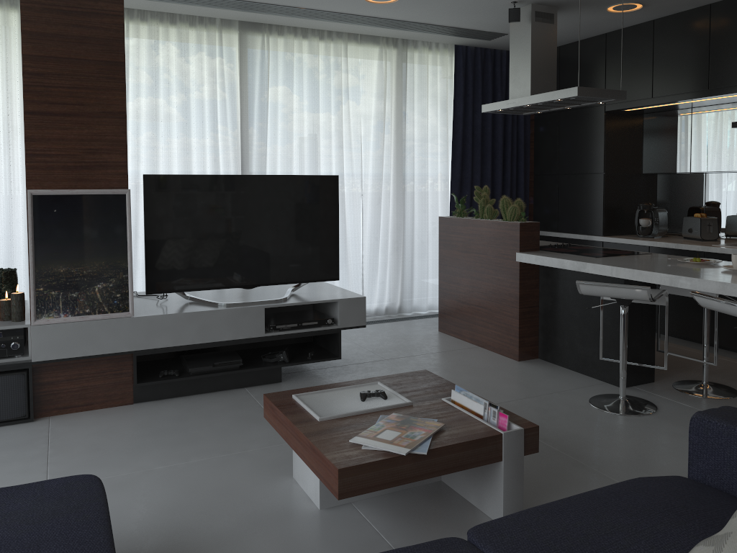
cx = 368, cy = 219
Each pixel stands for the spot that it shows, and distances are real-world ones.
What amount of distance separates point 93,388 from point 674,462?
2932 mm

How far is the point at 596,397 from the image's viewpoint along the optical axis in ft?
11.9

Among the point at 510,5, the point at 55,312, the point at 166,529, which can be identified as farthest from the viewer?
the point at 510,5

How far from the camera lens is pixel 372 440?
2.16m

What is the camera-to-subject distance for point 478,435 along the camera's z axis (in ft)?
7.32

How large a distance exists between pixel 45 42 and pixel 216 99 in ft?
6.22

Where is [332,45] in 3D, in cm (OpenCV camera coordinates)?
(-31, -153, 560)

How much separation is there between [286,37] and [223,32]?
20.7 inches

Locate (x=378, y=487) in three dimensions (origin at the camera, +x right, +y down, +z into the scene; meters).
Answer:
(0.03, 0.86, 2.04)

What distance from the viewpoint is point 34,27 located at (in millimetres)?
3268

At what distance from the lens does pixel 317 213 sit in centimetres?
416

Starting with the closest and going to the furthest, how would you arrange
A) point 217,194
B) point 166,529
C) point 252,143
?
1. point 166,529
2. point 217,194
3. point 252,143

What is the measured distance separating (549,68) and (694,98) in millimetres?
1134

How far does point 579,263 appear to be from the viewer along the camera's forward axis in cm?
382

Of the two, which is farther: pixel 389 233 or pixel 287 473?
pixel 389 233

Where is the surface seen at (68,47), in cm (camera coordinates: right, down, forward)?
(-158, -90, 334)

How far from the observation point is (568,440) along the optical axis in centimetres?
304

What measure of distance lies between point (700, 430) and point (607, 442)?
43.3 inches

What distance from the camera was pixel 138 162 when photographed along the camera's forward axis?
4.93m

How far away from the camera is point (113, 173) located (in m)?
3.46

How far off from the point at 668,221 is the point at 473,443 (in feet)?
14.5

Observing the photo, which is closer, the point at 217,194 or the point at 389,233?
the point at 217,194

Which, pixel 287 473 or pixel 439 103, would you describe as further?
pixel 439 103
